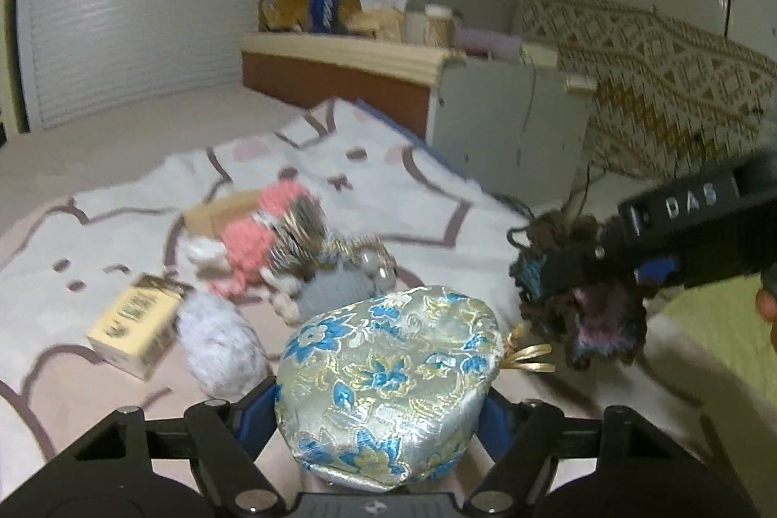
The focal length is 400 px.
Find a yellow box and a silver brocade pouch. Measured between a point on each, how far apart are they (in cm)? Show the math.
Yellow box: pixel (135, 323), depth ≈ 23.1 cm
Silver brocade pouch: pixel (386, 382), depth ≈ 12.3 cm
Difference across the image ≈ 16.3 cm
Depth difference = 23.1 − 12.3 = 10.8 cm
Total distance = √(difference across the image² + depth difference²) = √(16.3² + 10.8²) = 19.6 cm
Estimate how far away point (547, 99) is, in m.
0.518
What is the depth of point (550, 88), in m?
0.508
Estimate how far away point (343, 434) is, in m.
0.114
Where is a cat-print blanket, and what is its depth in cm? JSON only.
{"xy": [402, 189], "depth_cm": 40.4}
